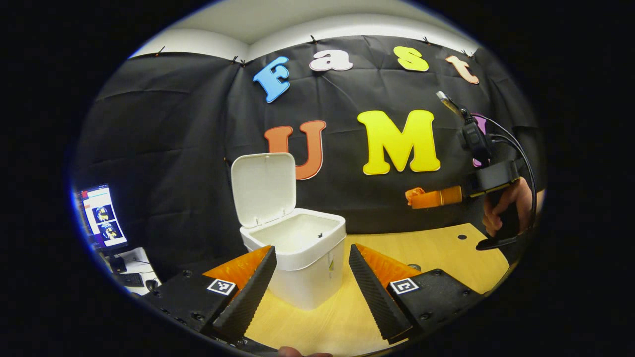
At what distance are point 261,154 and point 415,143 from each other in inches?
23.53

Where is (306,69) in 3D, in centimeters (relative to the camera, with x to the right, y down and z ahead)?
(-5.1, -69.1, 64.1)

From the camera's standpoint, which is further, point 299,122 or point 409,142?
point 299,122

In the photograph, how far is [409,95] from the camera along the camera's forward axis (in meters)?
0.53

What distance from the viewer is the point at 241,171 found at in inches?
12.73

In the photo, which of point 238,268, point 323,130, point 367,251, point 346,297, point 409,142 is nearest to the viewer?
point 238,268

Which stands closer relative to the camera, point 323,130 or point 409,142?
point 409,142

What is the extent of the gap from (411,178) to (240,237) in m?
1.01

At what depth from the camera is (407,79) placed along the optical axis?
504mm

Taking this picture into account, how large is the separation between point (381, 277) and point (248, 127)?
2.963 ft

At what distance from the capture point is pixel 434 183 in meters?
0.56

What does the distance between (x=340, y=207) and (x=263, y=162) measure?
457 millimetres

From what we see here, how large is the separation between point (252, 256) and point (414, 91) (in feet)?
2.77

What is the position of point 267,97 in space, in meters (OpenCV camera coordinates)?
(-0.275, -0.543, 0.738)

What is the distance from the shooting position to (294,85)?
26.66 inches

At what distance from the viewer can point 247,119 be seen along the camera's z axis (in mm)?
759

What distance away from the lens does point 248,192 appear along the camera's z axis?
34.7cm

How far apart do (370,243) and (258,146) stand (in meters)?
0.78

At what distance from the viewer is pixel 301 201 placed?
76.2 cm

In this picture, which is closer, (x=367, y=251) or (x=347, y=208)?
(x=367, y=251)

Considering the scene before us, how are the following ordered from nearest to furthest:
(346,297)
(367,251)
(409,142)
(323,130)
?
(367,251)
(346,297)
(409,142)
(323,130)

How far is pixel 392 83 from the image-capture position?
534mm

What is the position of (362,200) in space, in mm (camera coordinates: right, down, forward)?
(203, 88, 676)
